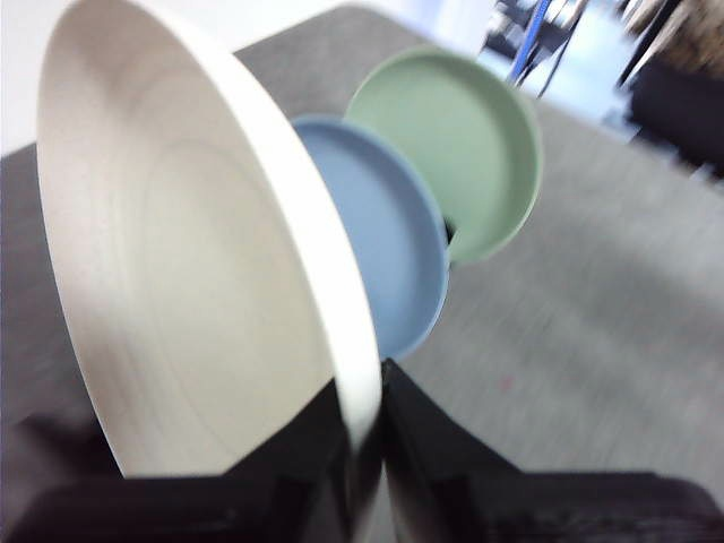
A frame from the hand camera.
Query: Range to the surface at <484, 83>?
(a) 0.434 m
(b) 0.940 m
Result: a
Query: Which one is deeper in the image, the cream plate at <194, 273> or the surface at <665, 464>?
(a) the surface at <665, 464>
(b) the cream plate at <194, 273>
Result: a
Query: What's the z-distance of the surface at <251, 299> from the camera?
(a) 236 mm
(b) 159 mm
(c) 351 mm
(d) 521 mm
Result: b
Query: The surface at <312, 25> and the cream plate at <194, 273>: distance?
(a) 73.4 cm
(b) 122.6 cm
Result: a
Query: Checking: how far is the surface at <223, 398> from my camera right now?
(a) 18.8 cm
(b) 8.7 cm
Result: a
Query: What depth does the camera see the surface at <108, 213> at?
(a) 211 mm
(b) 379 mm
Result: a
